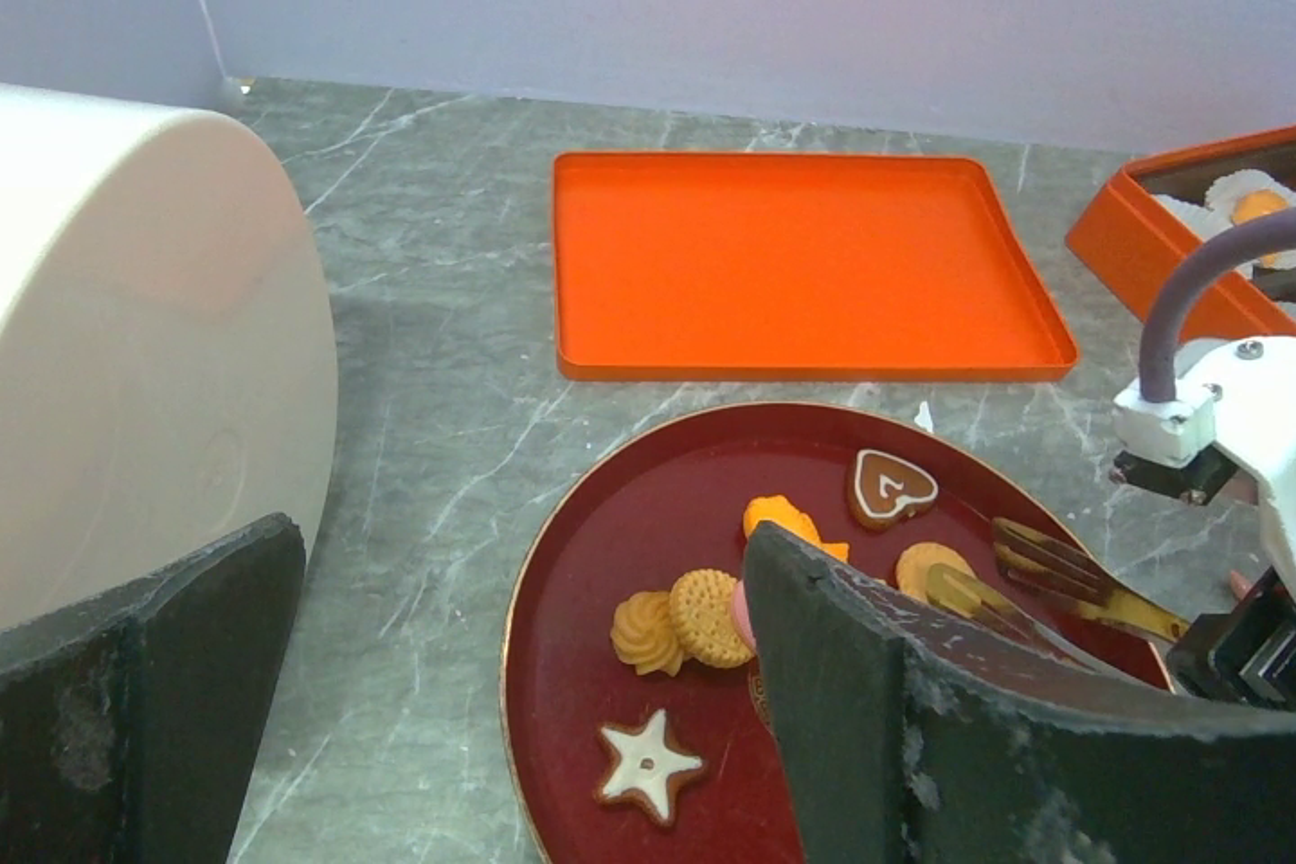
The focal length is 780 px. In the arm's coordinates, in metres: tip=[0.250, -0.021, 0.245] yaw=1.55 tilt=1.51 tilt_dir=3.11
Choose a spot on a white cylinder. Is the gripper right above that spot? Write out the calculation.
White cylinder: pixel (63, 346)
Where the gripper would land: (515, 771)
Offset right in the image ≈ -0.110 m
Offset up in the image ≈ 0.051 m
Image right, in the arm's axes = (cos(yaw), sin(yaw)) = (cos(1.55), sin(1.55)) = (0.021, 1.000)
Image up, in the arm's axes = (-sin(yaw), cos(yaw)) = (-1.000, 0.021)
Move = offset right * image right + offset up * image up = -0.110 * (0.021, 1.000) + 0.051 * (-1.000, 0.021) = (-0.053, -0.109) m
New position = tip + move = (0.250, -0.021) + (-0.053, -0.109) = (0.197, -0.130) m
Length of the move = sqrt((-0.053)^2 + (-0.109)^2) = 0.121 m
Lined up (within 0.02 m)? 0.121 >= 0.02, so no
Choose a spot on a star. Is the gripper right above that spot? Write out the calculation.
Star: pixel (652, 769)
Where the gripper would land: (515, 771)
Offset right in the image ≈ 0.059 m
Offset up in the image ≈ 0.004 m
Image right, in the arm's axes = (cos(yaw), sin(yaw)) = (cos(1.55), sin(1.55)) = (0.021, 1.000)
Image up, in the arm's axes = (-sin(yaw), cos(yaw)) = (-1.000, 0.021)
Move = offset right * image right + offset up * image up = 0.059 * (0.021, 1.000) + 0.004 * (-1.000, 0.021) = (-0.003, 0.059) m
New position = tip + move = (0.250, -0.021) + (-0.003, 0.059) = (0.247, 0.038) m
Length of the move = sqrt((-0.003)^2 + 0.059^2) = 0.059 m
Lined up (within 0.02 m)? 0.059 >= 0.02, so no
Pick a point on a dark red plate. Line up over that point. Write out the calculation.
Dark red plate: pixel (641, 526)
Where the gripper would land: (515, 771)
Offset right in the image ≈ 0.062 m
Offset up in the image ≈ 0.127 m
Image right, in the arm's axes = (cos(yaw), sin(yaw)) = (cos(1.55), sin(1.55)) = (0.021, 1.000)
Image up, in the arm's axes = (-sin(yaw), cos(yaw)) = (-1.000, 0.021)
Move = offset right * image right + offset up * image up = 0.062 * (0.021, 1.000) + 0.127 * (-1.000, 0.021) = (-0.126, 0.065) m
New position = tip + move = (0.250, -0.021) + (-0.126, 0.065) = (0.124, 0.044) m
Length of the move = sqrt((-0.126)^2 + 0.065^2) = 0.142 m
Lined up already (within 0.02 m)? 0.142 >= 0.02, so no
